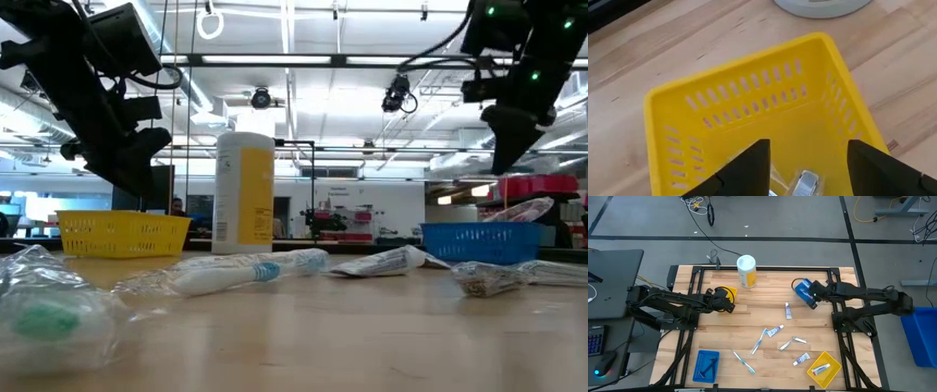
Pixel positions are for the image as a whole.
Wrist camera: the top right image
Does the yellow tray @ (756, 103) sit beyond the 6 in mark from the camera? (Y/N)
Y
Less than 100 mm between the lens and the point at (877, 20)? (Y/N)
N
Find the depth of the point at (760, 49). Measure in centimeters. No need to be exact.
24 cm
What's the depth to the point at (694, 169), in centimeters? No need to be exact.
18 cm
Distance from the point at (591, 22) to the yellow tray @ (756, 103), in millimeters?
192 mm
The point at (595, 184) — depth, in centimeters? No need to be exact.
21 cm
